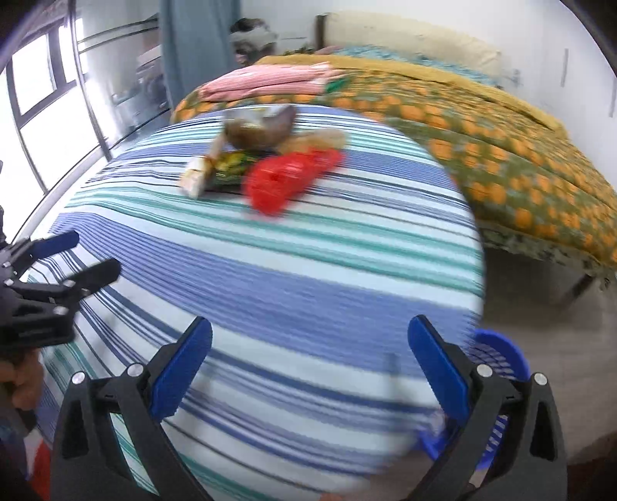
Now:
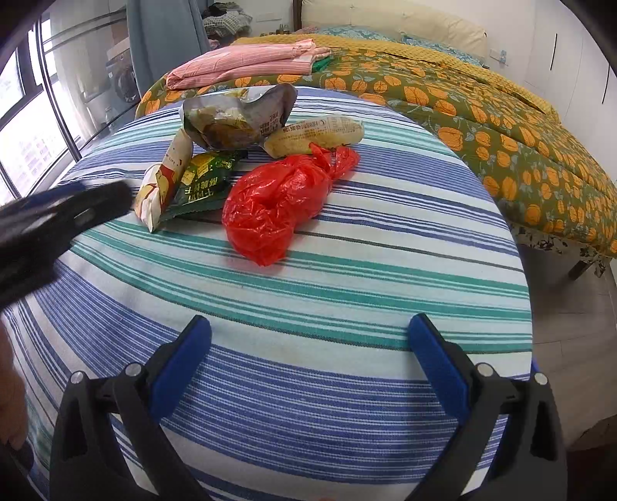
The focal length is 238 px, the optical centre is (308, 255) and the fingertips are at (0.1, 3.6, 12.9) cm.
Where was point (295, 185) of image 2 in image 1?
[291, 167]
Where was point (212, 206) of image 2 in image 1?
[238, 182]
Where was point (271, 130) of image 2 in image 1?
[282, 137]
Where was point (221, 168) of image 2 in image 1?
[246, 161]
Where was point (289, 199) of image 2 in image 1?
[287, 175]
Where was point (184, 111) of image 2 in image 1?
[220, 121]
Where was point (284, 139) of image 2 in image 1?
[291, 144]
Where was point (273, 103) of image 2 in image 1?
[286, 119]
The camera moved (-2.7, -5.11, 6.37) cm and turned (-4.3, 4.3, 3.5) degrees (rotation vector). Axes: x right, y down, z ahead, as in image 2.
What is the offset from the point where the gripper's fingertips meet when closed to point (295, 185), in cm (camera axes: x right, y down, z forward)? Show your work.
Match in image 1: (291, 167)
Lens distortion: too large to triangulate
Estimated depth ≈ 12.7 cm
Right of the camera = (x − centre x) × depth / focal length = (295 − 308) × 12.7 / 238 = -0.7 cm
Down from the camera = (y − centre y) × depth / focal length = (185 − 255) × 12.7 / 238 = -3.7 cm
Offset = (right, down, depth) − fingertips = (-0.7, -3.7, 12.7) − (0.1, 3.6, 12.9) = (-0.8, -7.3, -0.2) cm
Between the fingers? no
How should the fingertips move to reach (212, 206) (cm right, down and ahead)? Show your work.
Match in image 1: (238, 182)
Lens distortion: too large to triangulate
Estimated depth ≈ 14.3 cm
Right of the camera ≈ -6.2 cm
Down from the camera ≈ -3.1 cm
Offset = (right, down, depth) − fingertips = (-6.2, -3.1, 14.3) − (0.1, 3.6, 12.9) = (-6.3, -6.7, 1.4) cm
Between the fingers? no
